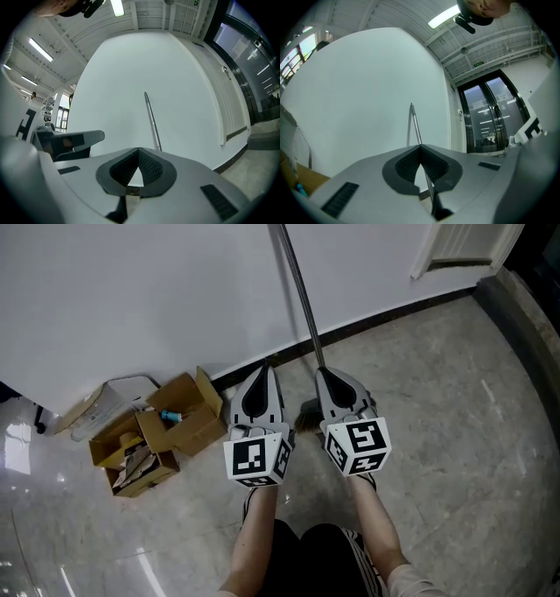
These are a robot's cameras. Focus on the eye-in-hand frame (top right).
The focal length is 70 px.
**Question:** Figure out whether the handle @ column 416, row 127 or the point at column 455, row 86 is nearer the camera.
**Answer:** handle @ column 416, row 127

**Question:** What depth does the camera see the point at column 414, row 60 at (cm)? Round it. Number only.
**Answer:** 68

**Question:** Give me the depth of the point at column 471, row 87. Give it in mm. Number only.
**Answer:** 2085

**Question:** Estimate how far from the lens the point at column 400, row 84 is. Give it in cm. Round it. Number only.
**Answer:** 44

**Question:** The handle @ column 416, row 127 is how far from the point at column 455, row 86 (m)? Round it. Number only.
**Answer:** 2.49

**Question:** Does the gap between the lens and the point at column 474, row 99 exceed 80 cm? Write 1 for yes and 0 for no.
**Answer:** 1

